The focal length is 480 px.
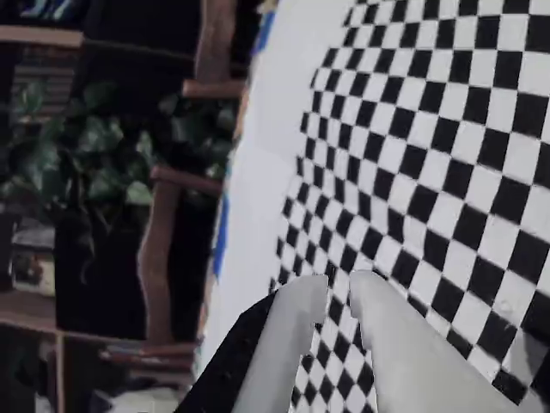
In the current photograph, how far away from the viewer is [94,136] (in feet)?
3.15

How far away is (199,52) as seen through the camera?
662 mm

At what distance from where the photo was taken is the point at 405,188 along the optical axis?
0.877 feet

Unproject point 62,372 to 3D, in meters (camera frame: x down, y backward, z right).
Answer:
(0.568, -1.270, -0.828)

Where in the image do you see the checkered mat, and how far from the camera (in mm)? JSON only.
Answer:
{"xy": [447, 129], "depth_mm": 239}

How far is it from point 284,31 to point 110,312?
3.178ft

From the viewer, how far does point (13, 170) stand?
3.159 feet

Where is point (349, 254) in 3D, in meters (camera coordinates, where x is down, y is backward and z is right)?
(0.035, -0.321, 0.027)

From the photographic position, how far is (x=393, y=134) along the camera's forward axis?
0.29 m

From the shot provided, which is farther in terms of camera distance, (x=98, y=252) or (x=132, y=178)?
(x=98, y=252)

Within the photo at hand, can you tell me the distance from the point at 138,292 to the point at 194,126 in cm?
46.7

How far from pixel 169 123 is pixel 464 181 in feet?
3.08

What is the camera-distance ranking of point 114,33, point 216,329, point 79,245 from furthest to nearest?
point 79,245
point 114,33
point 216,329

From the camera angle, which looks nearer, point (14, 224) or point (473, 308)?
point (473, 308)

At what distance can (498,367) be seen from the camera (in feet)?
0.59

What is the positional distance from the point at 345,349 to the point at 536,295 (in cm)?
16.9

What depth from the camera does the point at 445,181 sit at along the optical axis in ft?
0.78

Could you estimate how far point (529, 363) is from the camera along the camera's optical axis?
0.543 feet
